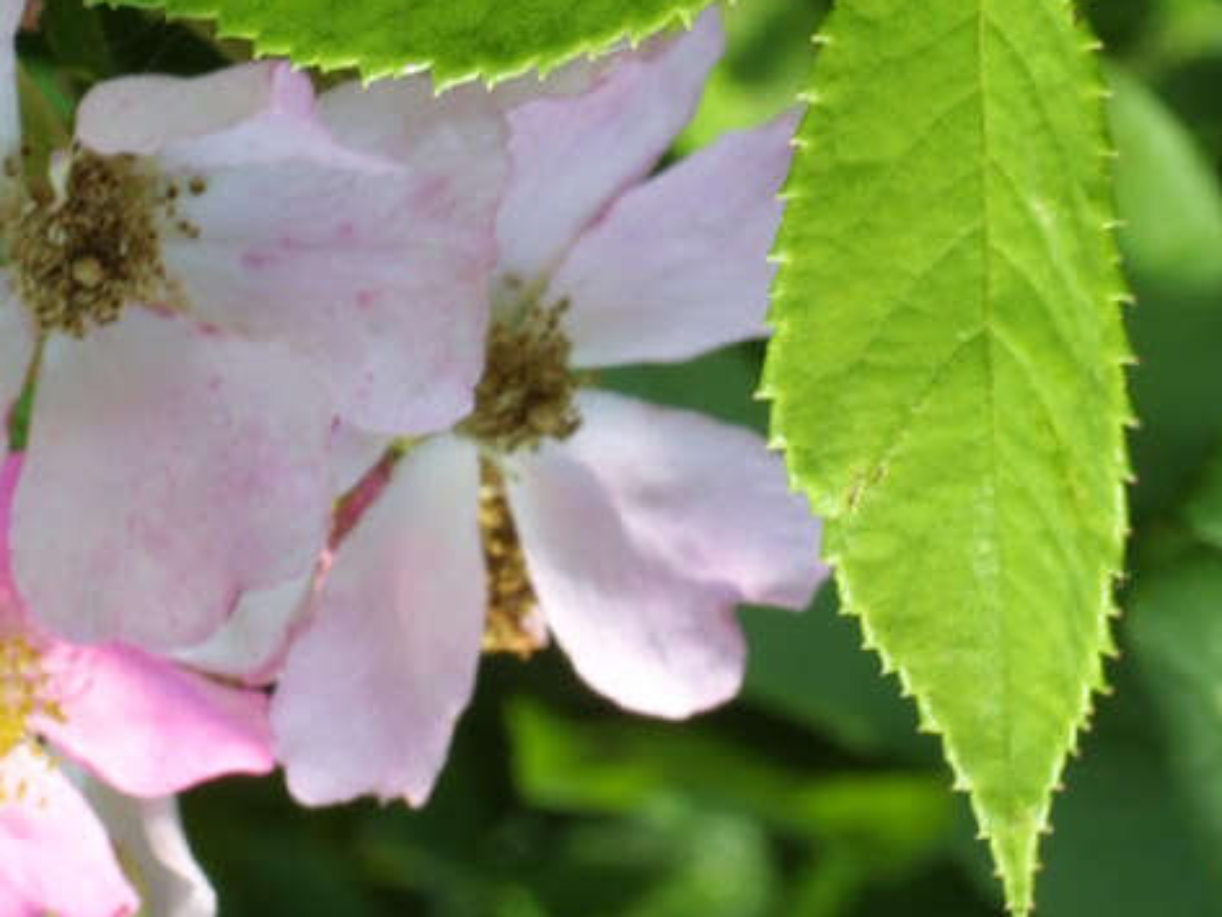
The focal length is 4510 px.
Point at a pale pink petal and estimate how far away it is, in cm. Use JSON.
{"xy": [319, 237], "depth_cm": 22.3}
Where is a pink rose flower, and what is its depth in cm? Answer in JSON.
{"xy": [570, 446], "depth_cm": 25.2}
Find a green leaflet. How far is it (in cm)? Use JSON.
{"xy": [959, 338], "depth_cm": 19.8}
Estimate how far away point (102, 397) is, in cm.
22.1
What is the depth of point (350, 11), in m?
0.194
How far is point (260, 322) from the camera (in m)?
0.223
